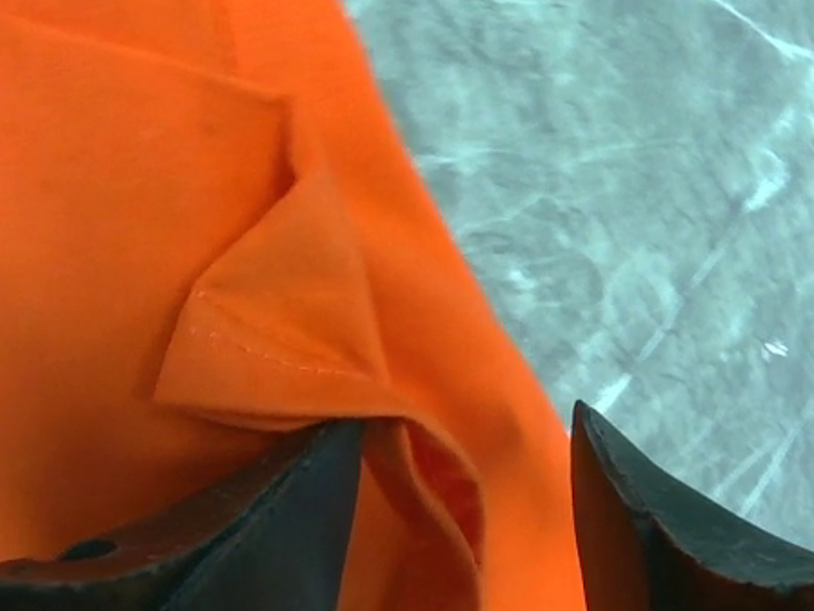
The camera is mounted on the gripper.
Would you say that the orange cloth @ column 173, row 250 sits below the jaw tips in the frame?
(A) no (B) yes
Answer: (A) no
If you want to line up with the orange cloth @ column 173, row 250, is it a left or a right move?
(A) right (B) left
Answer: (B) left
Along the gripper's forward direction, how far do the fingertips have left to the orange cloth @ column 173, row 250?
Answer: 0.008m.
